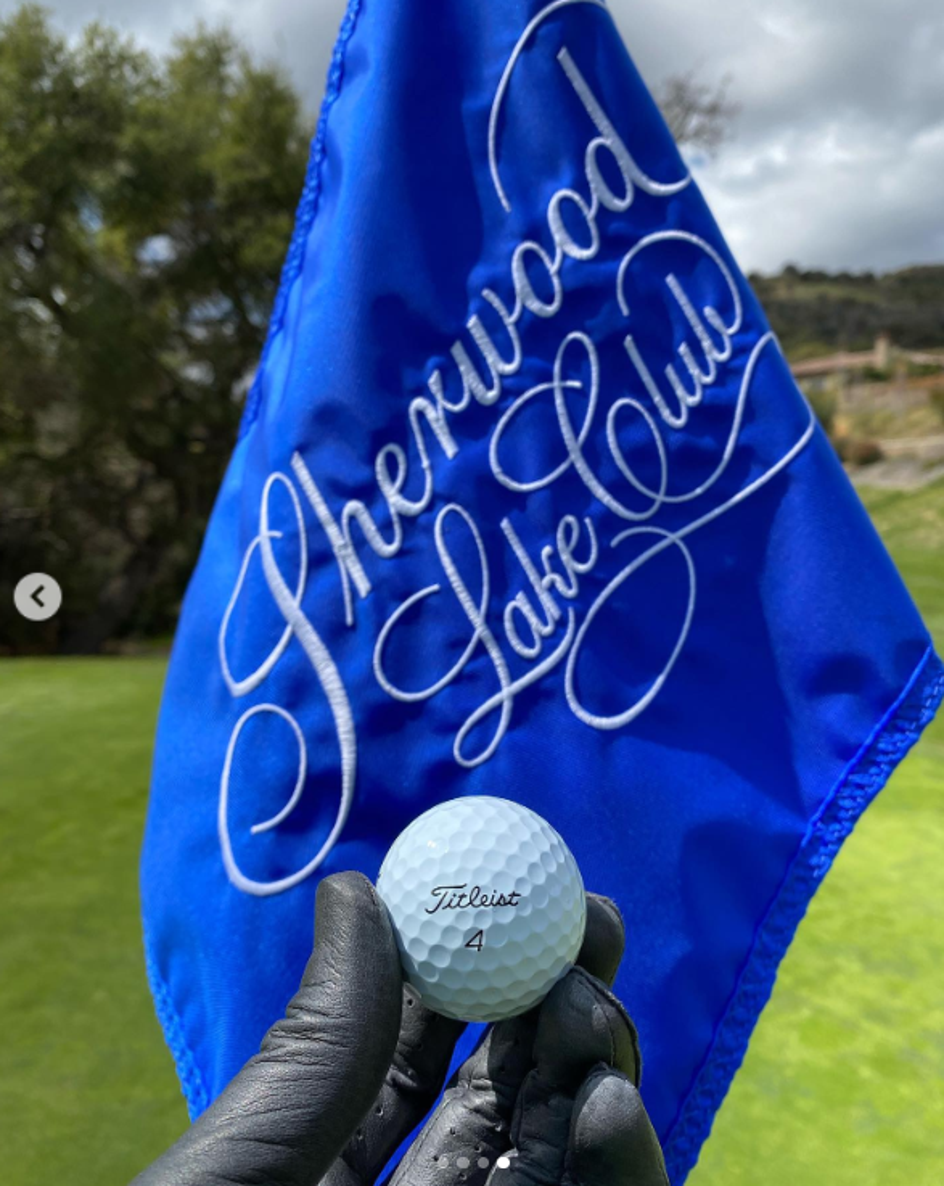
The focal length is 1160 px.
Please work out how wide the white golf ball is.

Somewhere near 4.3 centimeters.

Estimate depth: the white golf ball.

Somewhere near 22.1 centimeters.

